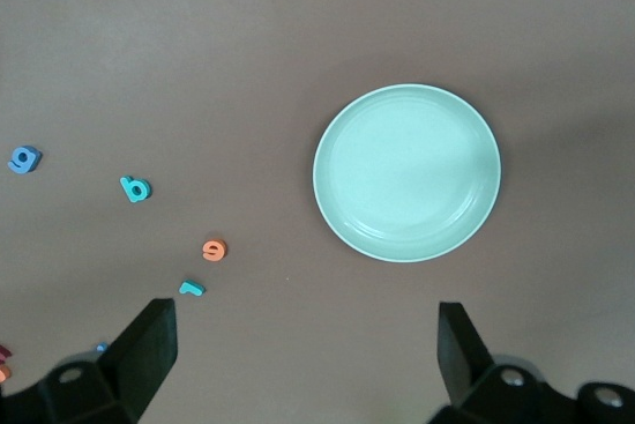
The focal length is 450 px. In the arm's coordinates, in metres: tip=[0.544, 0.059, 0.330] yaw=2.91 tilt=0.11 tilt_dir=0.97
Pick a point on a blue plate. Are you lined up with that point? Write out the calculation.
Blue plate: at (405, 169)
Spot straight below the gripper: (340, 137)
Error right in the picture: about 0.072 m
Error up in the picture: about -0.038 m
Picture right, in the arm's axes = (cos(yaw), sin(yaw)) = (cos(2.91), sin(2.91)) = (-0.973, 0.230)
Picture up, in the arm's axes = (-sin(yaw), cos(yaw)) = (-0.230, -0.973)
Move = error right * picture right + error up * picture up = 0.072 * (-0.973, 0.230) + (-0.038) * (-0.230, -0.973) = (-0.061, 0.054) m
Goal = tip + move = (0.544, 0.059) + (-0.061, 0.054) = (0.483, 0.113) m
Length of the move = sqrt((-0.061)^2 + 0.054^2) = 0.081 m
Lined up (within 0.02 m)? 0.081 >= 0.02, so no
